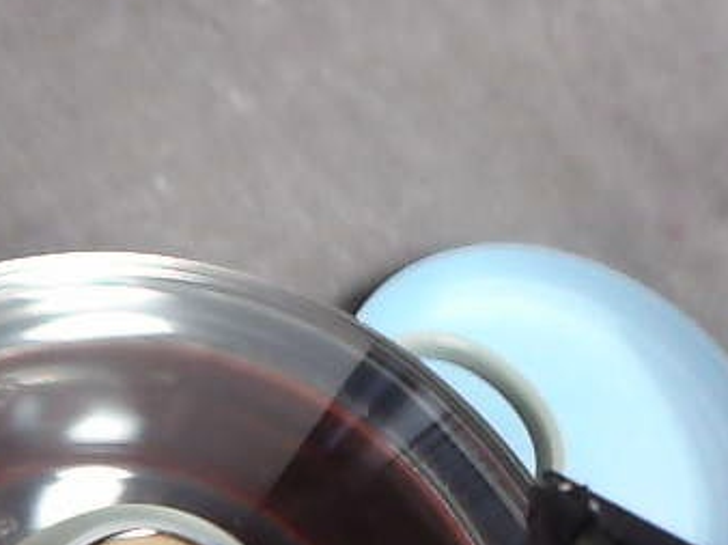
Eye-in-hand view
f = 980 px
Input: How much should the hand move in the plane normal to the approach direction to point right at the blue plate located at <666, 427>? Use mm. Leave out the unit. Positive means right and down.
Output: [201, 136]
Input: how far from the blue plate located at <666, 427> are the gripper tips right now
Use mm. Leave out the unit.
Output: 378
